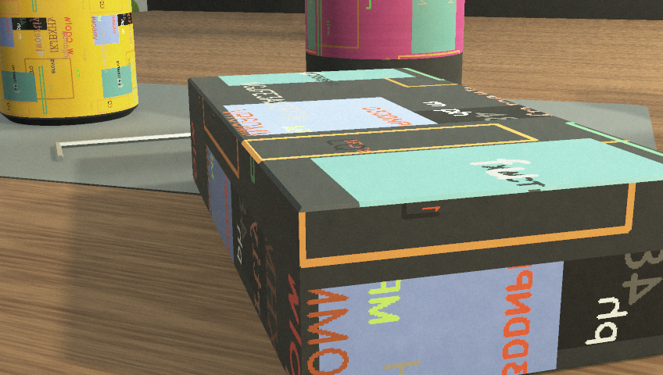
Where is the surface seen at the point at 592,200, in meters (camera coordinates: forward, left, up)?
(0.163, -0.051, -0.003)

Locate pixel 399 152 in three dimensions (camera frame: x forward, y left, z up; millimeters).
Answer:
(188, -16, 8)

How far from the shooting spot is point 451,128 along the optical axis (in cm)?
21.5

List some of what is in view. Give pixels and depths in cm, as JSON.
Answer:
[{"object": "hex key", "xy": [116, 141], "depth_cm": 38.8}]

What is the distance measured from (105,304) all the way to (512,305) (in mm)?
103

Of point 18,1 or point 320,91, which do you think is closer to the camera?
point 320,91

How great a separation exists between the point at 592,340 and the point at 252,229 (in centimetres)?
8.0

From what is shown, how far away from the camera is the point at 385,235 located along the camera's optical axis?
6.01 inches

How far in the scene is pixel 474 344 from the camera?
164 mm

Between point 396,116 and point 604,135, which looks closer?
point 604,135

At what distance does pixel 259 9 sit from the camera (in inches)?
53.97

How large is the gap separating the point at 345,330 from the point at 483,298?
0.093ft

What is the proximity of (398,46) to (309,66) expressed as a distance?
0.05m

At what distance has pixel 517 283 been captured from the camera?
0.16m

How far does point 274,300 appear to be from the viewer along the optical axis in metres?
0.18

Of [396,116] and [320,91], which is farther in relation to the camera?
[320,91]

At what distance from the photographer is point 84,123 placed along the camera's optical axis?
0.44 m

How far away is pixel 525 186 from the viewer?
0.524 ft
